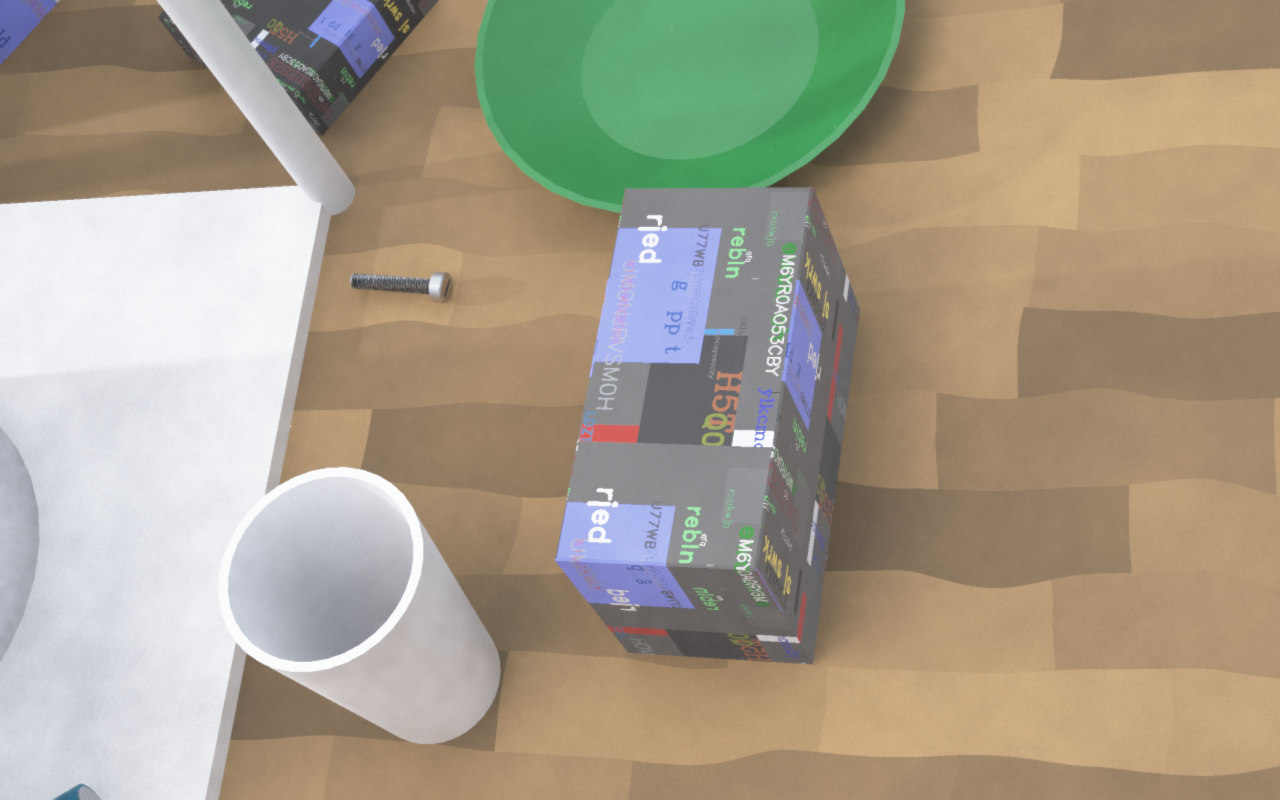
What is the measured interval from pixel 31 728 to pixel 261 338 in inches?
6.42

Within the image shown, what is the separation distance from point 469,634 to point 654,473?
3.45 inches

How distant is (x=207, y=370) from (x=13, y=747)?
15.3cm

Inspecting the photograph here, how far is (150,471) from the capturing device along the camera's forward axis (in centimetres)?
79.4

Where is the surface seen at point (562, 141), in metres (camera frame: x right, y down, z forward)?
(-0.029, -0.096, 0.806)

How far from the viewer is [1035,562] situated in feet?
2.278

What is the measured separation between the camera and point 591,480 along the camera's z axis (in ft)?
2.158

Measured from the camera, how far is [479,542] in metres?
0.753

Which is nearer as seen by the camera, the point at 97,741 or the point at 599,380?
the point at 599,380

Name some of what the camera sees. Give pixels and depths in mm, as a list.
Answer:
- bolt (407, 284): 802 mm
- cup (343, 590): 709 mm

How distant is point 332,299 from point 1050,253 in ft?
0.878

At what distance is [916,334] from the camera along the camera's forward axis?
743 mm

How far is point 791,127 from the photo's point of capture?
0.786 meters

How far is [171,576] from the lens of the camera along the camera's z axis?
0.771m

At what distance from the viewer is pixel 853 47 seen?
78.9cm

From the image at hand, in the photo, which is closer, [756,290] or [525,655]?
[756,290]

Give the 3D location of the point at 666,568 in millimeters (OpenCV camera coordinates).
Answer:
(8, 50, 640)

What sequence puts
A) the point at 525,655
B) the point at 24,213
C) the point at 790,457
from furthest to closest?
1. the point at 24,213
2. the point at 525,655
3. the point at 790,457
